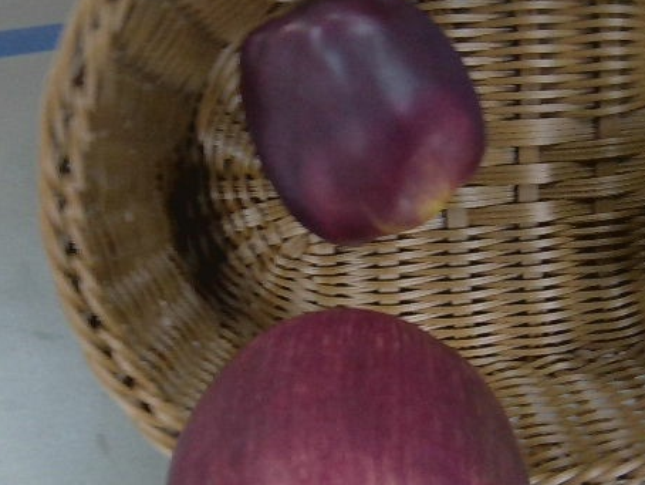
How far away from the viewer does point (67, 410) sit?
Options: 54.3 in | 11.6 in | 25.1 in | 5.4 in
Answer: 11.6 in
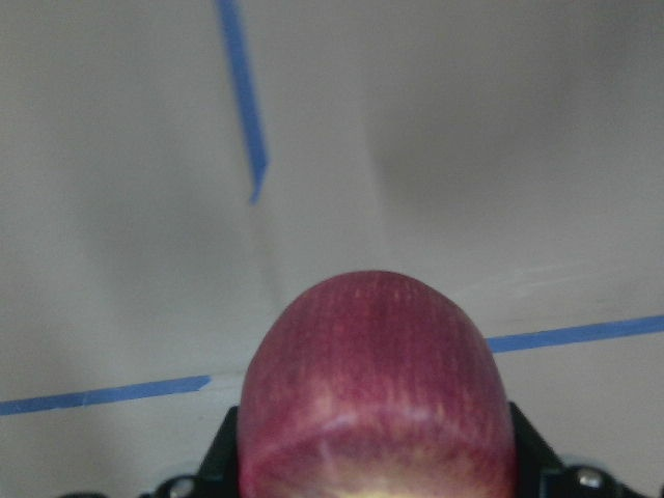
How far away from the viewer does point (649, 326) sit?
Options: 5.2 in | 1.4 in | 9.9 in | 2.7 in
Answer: 9.9 in
